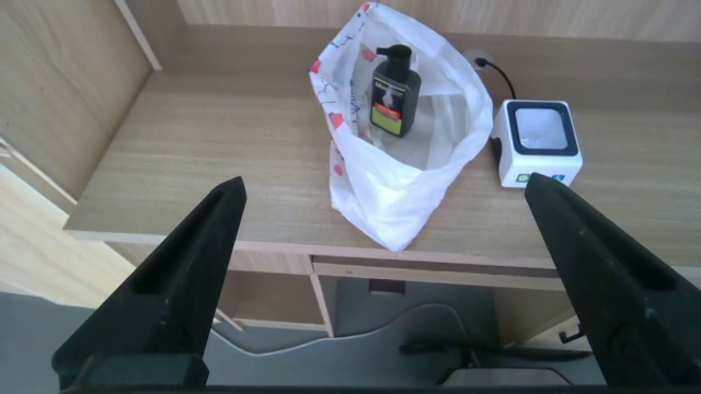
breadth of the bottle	0.06 meters
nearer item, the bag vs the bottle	the bag
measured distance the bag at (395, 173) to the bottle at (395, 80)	0.17 meters
